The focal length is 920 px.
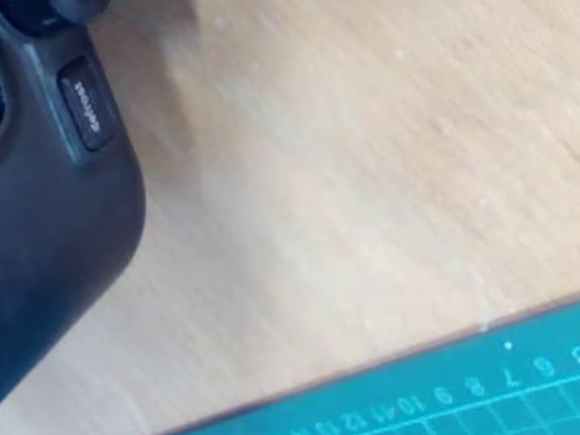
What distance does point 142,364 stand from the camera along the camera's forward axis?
34.5 centimetres

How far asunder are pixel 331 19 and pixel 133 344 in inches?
5.99

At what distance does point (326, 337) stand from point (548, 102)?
0.358ft

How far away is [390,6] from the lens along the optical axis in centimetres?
24.4

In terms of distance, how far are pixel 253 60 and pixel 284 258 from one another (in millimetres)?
68

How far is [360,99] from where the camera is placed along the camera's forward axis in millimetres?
261

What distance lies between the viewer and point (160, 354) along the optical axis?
33.9cm

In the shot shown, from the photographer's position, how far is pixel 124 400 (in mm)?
358

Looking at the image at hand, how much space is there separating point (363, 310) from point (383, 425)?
0.04 meters

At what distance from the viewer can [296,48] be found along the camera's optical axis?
0.851 ft

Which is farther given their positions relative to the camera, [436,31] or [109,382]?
[109,382]

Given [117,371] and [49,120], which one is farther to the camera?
[117,371]

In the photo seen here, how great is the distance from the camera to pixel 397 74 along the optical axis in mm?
253

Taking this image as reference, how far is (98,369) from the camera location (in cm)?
35.5

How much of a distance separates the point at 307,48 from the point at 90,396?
17.9 centimetres

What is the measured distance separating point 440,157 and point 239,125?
6.0 cm

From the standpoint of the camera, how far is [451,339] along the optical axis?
0.956 feet

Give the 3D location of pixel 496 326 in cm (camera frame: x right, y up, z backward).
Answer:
(6.1, -3.2, -28.3)

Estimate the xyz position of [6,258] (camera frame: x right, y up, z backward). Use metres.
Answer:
(-0.064, -0.010, -0.206)

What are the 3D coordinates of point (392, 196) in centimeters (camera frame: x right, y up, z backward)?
(3.0, 0.6, -27.3)
